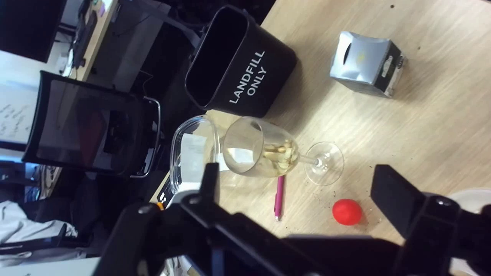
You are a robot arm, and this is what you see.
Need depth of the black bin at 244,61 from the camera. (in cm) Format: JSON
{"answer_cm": 50.5}
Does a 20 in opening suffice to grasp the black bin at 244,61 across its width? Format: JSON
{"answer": true}
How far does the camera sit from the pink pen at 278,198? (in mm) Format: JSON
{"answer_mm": 572}
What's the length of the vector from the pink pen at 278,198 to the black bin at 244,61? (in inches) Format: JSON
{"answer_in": 10.9}
